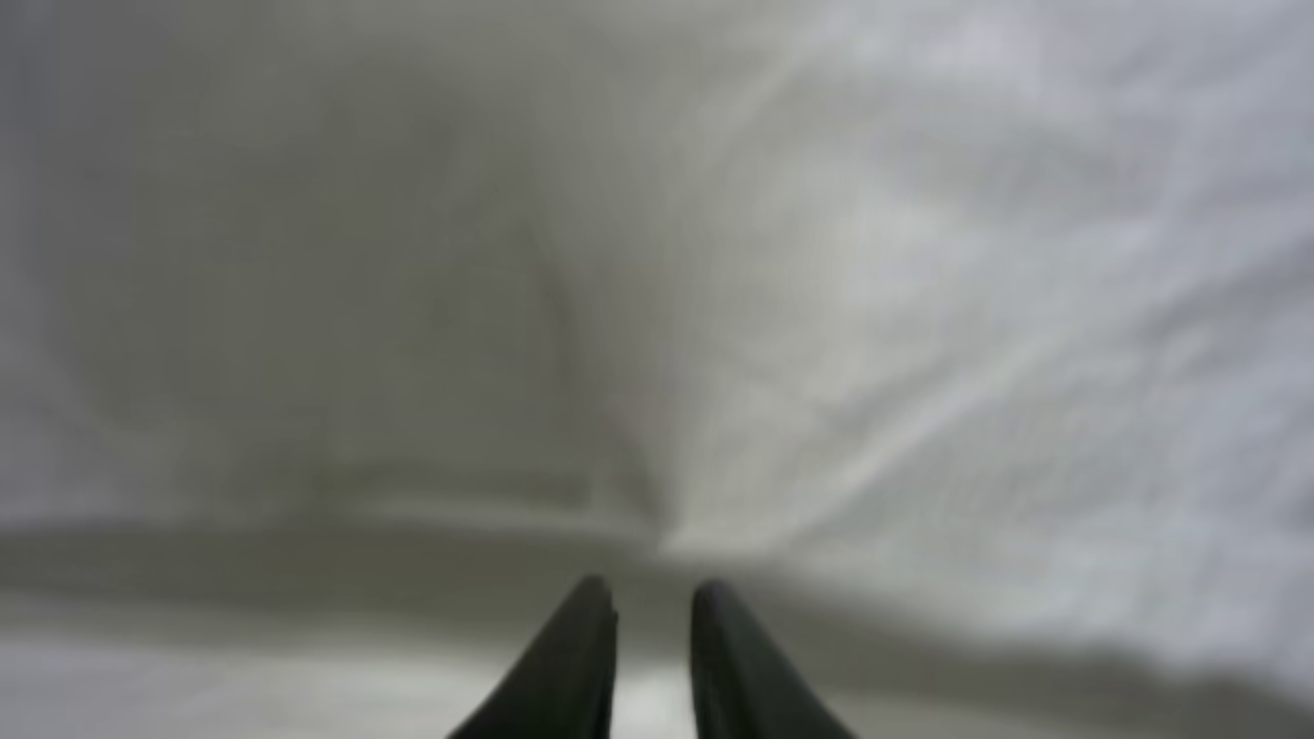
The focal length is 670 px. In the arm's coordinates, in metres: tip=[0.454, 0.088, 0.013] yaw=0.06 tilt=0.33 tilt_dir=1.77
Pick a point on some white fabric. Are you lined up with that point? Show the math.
White fabric: at (791, 290)
Where the gripper would land: (655, 559)
Gap right in the picture ~ 0.022 m
Gap up in the picture ~ 0.046 m
Picture right, in the arm's axes = (cos(yaw), sin(yaw)) = (cos(0.06), sin(0.06)) = (0.998, 0.060)
Picture up, in the arm's axes = (-sin(yaw), cos(yaw)) = (-0.060, 0.998)
Move = gap right * picture right + gap up * picture up = 0.022 * (0.998, 0.060) + 0.046 * (-0.060, 0.998) = (0.019, 0.047) m
New position = tip + move = (0.454, 0.088) + (0.019, 0.047) = (0.473, 0.135) m
Distance to move = sqrt(0.019**2 + 0.047**2) = 0.051 m
Lined up (within 0.02 m)? 0.051 >= 0.02, so no
